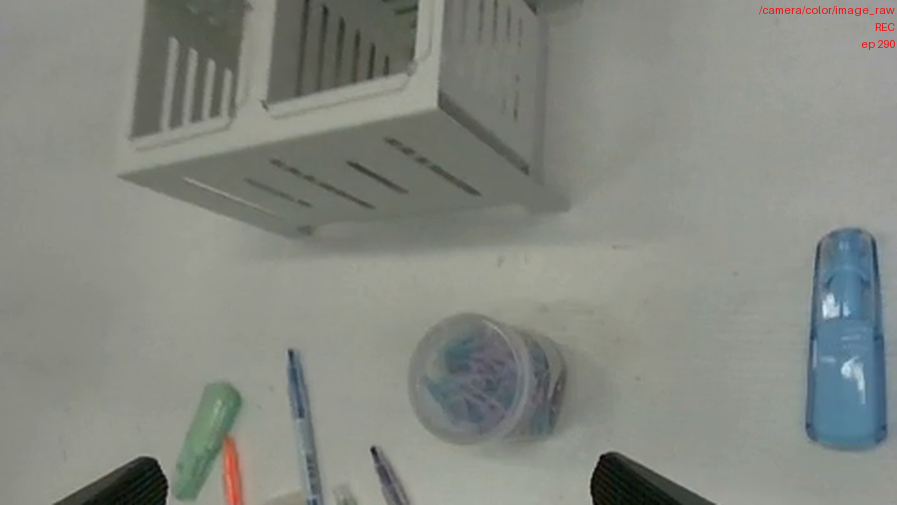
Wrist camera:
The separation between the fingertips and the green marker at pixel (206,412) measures 35.3cm.
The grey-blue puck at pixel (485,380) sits 18.2cm from the gripper's fingertips.
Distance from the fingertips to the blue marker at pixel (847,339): 22.4cm.
